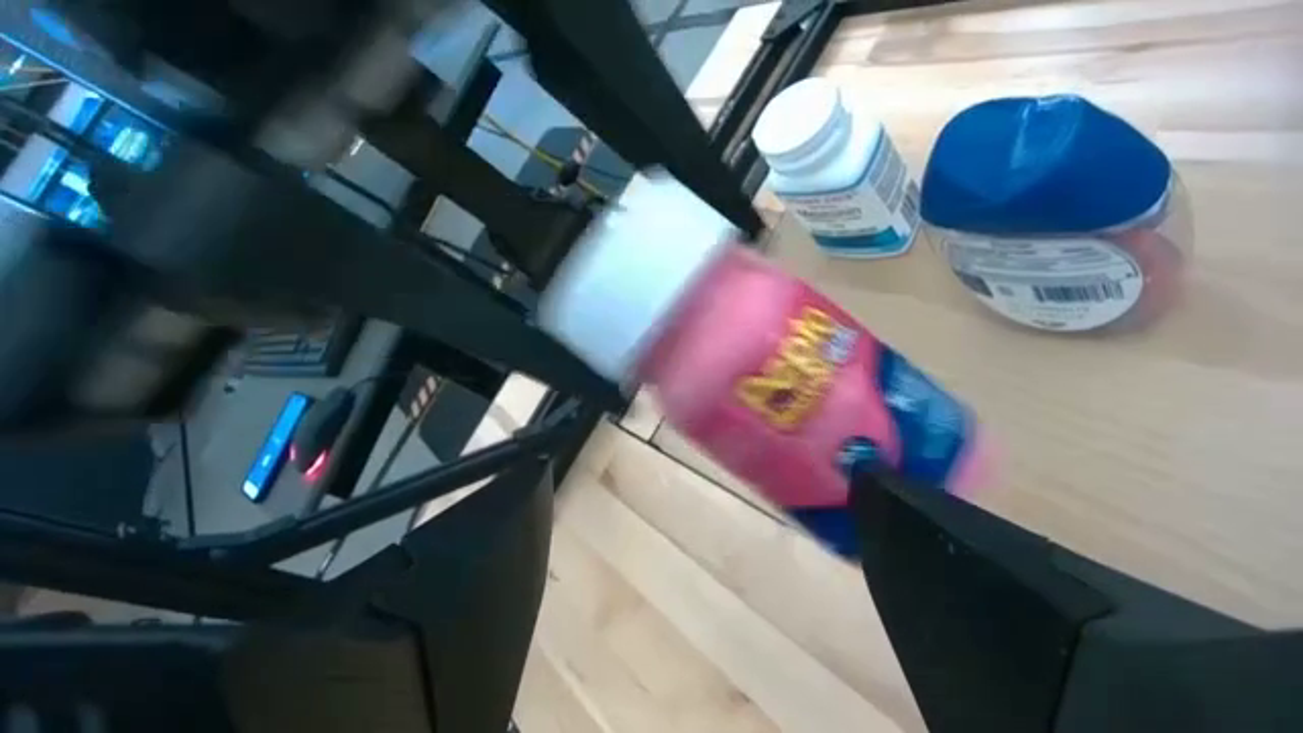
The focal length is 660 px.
From this vantage point, how far off is the white cap at (654,241)? Reply in plain English.
In camera coordinates, the white cap at (654,241) has a depth of 0.108 m.
How wide does the white cap at (654,241) measure? Reply in plain English.
The width of the white cap at (654,241) is 0.020 m.
Need to know how long the white cap at (654,241) is before moving on. Reply in plain English.
The overall length of the white cap at (654,241) works out to 0.034 m.
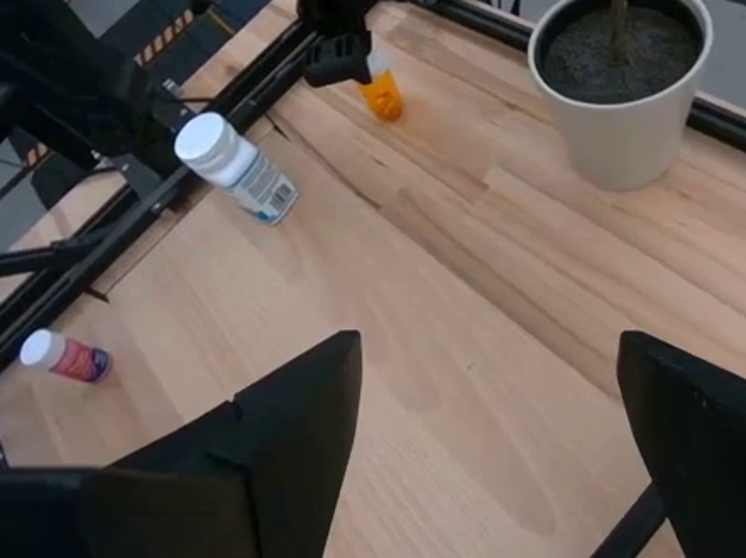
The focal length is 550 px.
From this vantage point, how far off is the white bottle at (220,154)? Reply in plain English.
In camera coordinates, the white bottle at (220,154) has a depth of 0.364 m.
How wide does the white bottle at (220,154) measure? Reply in plain English.
The width of the white bottle at (220,154) is 0.037 m.
Need to know how long the white bottle at (220,154) is before moving on. Reply in plain English.
The overall length of the white bottle at (220,154) works out to 0.089 m.
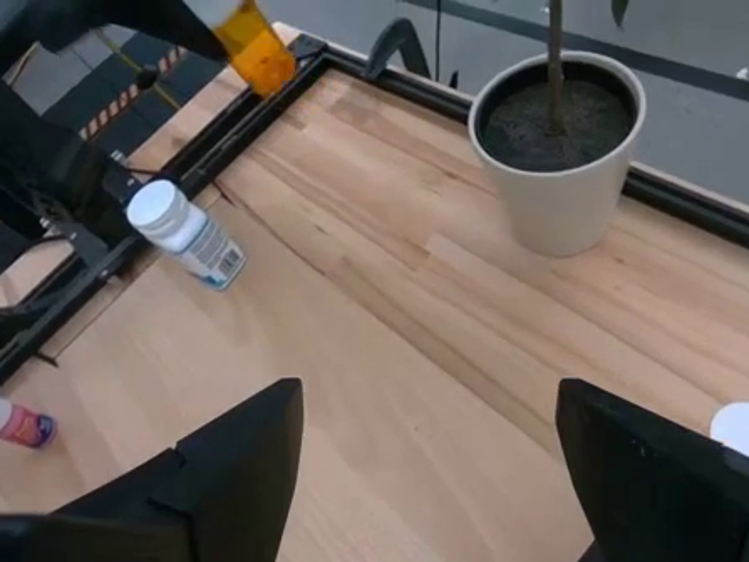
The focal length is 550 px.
From this vantage point, how far off is the white bottle at (171,220)? Reply in plain English.
In camera coordinates, the white bottle at (171,220) has a depth of 0.372 m.
